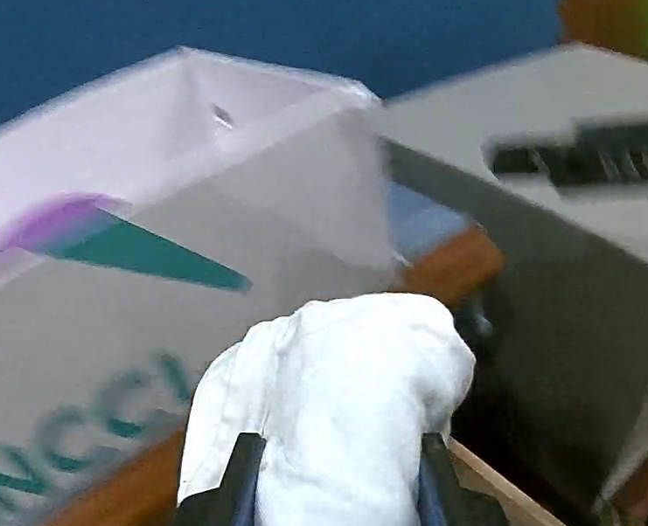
At what distance from the camera does pixel (50, 508) appear? A rough figure will do. Along the camera's viewing axis, pixel (50, 508) is 197 mm out.
At what distance from the camera does the white underwear located at (345, 461) appear? A rough figure will do. Along the camera's viewing axis, the white underwear located at (345, 461) is 103 mm out.
At what distance from the camera does the white shoebox located at (31, 330) appear? A rough figure will do. Along the camera's viewing axis, the white shoebox located at (31, 330) is 162 mm out.
At what distance from the camera does pixel (497, 122) appear? A rough figure will do. Along the camera's viewing axis, pixel (497, 122) is 566 mm out.
At what distance from the camera does pixel (187, 342) appear? A rough figure will do. Along the camera's viewing axis, pixel (187, 342) is 204 mm out.
